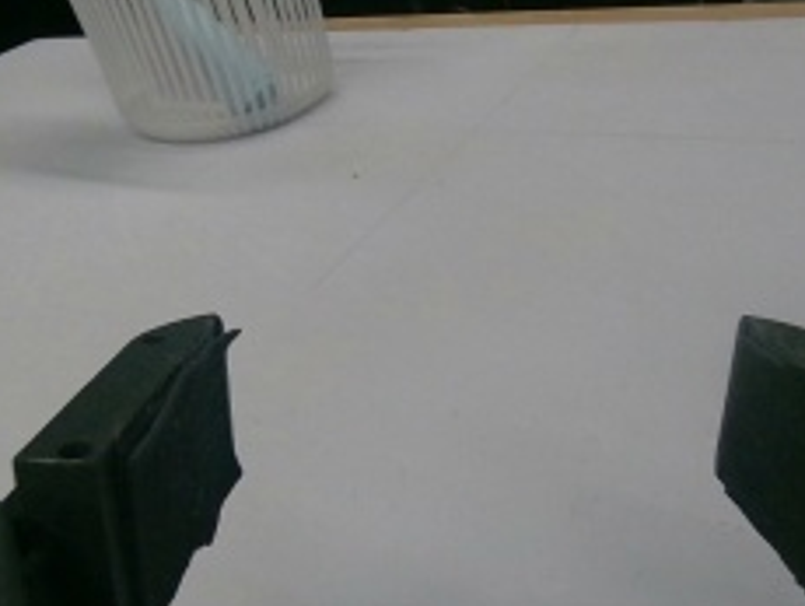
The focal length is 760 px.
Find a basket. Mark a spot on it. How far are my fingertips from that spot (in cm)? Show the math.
Where the fingertips would meet: at (475, 391), depth ≈ 11.2 cm
Basket: at (197, 5), depth ≈ 34.4 cm
Forward = object depth - fingertip depth = 34.4 - 11.2 = 23.2 cm
Right of the fingertips ≈ -10.8 cm
Down from the fingertips ≈ -16.1 cm
Straight-line distance = sqrt(forward^2 + right^2 + down^2) = sqrt(23.2^2 + (-10.8)^2 + (-16.1)^2) = 30.2 cm
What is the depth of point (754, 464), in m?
0.10
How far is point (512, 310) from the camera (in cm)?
23.7
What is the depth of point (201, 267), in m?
0.29
